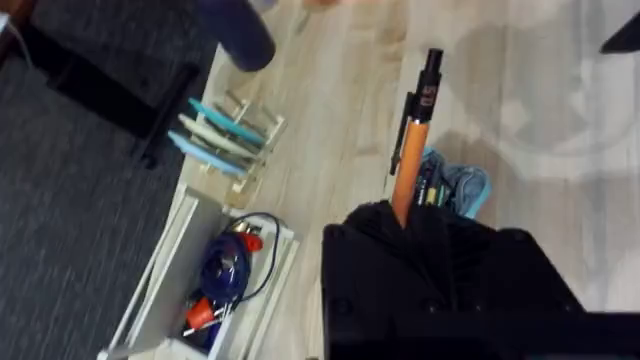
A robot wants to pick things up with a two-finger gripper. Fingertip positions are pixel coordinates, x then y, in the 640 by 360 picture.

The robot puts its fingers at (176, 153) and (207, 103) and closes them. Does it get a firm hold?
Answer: Yes

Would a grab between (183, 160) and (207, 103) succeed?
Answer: Yes

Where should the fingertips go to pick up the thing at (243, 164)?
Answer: [[192, 169], [229, 111]]

